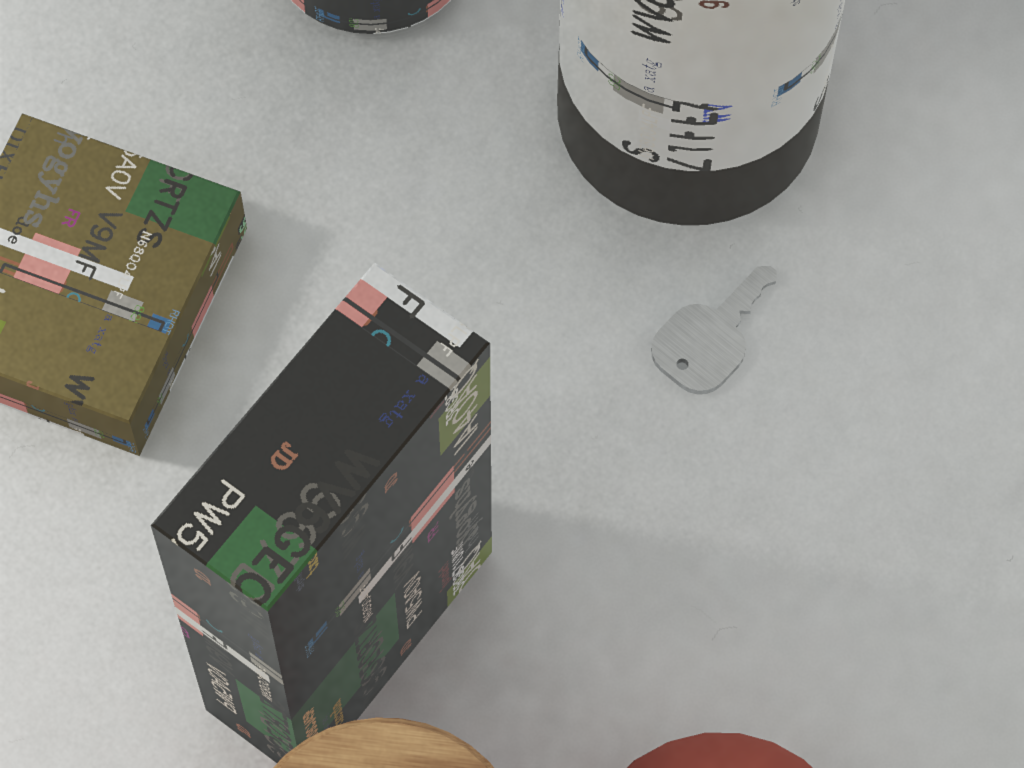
<question>depth check: the surface at <347, 494> beyond the surface at <615, 355>?</question>
<answer>no</answer>
<question>The surface at <1002, 603> — depth, in inches? Roughly is fine. Leave out the unit.</question>
<answer>38</answer>
<question>Estimate how far from the lens the box at <335, 517> is. Measure in inches. Roughly is fine. Leave out the unit.</question>
<answer>32</answer>
<question>Say how far the surface at <348, 1> is from the key at <708, 337>. Measure in inches. Roughly is fine. Leave out the unit.</question>
<answer>6</answer>
<question>Let me know the depth of the key at <708, 337>. Measure in inches. Roughly is fine. Leave out the unit.</question>
<answer>40</answer>
<question>For this image, determine the depth of the surface at <348, 1>. Measure in inches. Roughly is fine. Leave out the unit.</question>
<answer>40</answer>
<question>Guess how far the surface at <950, 670> is from the lens. Measure in inches. Roughly is fine. Leave out the unit.</question>
<answer>38</answer>
